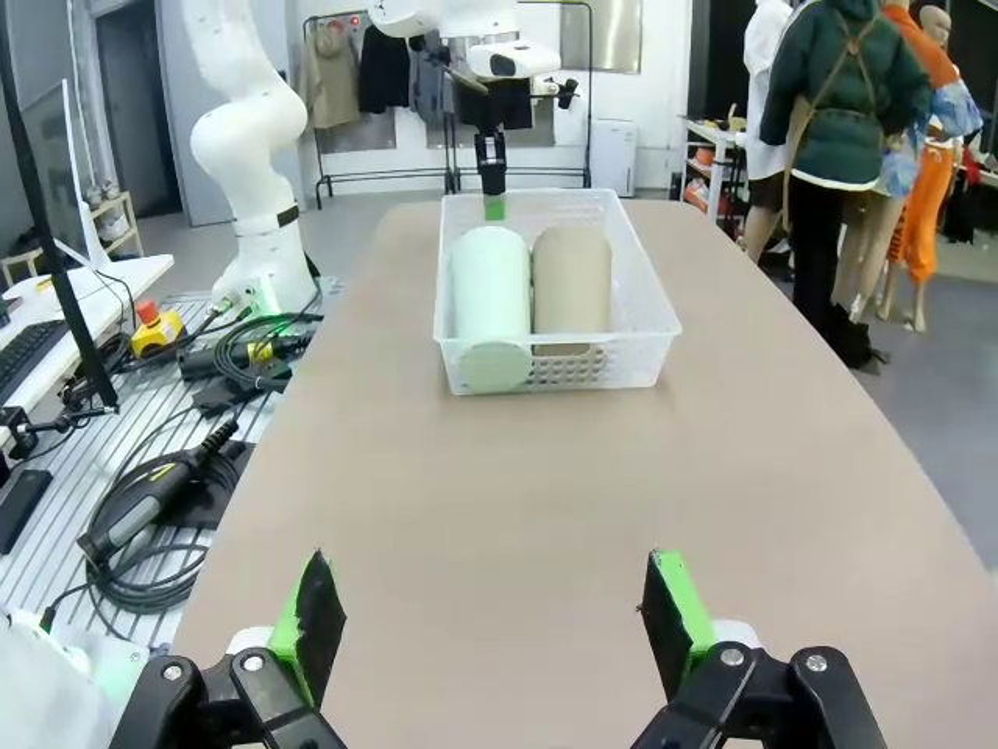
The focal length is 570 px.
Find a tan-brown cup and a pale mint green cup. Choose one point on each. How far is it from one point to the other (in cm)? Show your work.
Tan-brown cup: at (571, 281), depth ~ 52.1 cm
Pale mint green cup: at (490, 305), depth ~ 49.3 cm
Gap across the image ~ 8.0 cm
Depth gap = 52.1 - 49.3 = 2.8 cm
Distance = sqrt(gap across the image**2 + depth gap**2) = sqrt(8.0**2 + 2.8**2) = 8.5 cm
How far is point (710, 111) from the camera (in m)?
3.620
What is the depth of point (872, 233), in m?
1.863
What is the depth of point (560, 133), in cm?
377.7
